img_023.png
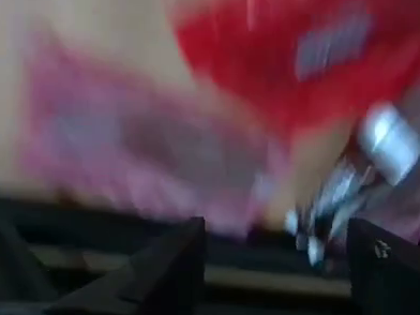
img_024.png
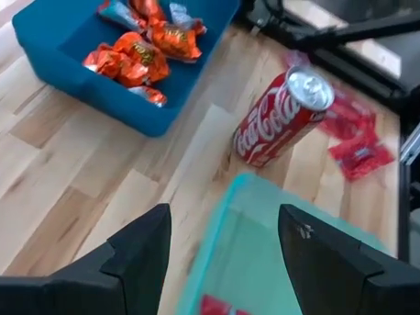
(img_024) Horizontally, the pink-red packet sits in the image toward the right.
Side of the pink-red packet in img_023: left.
